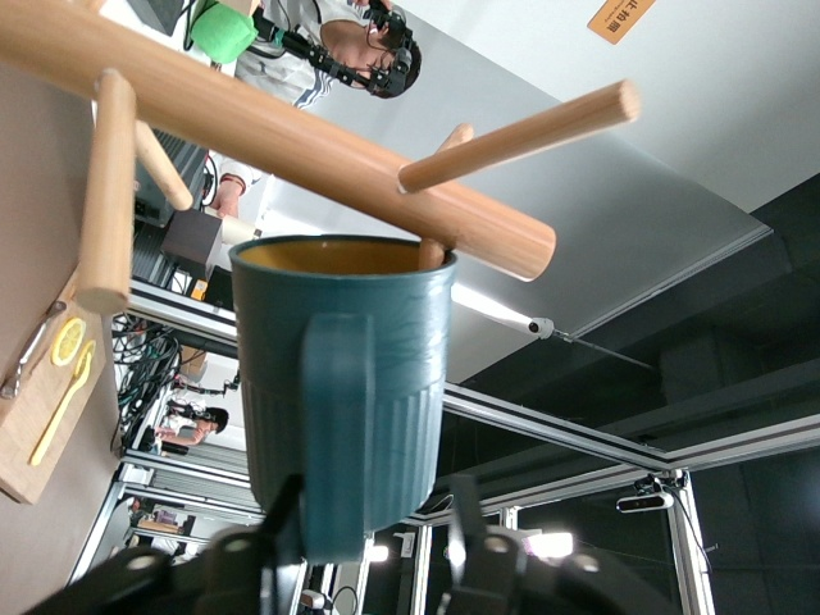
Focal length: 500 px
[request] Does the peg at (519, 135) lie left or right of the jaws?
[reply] Right
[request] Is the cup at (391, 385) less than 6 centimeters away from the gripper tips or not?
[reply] Yes
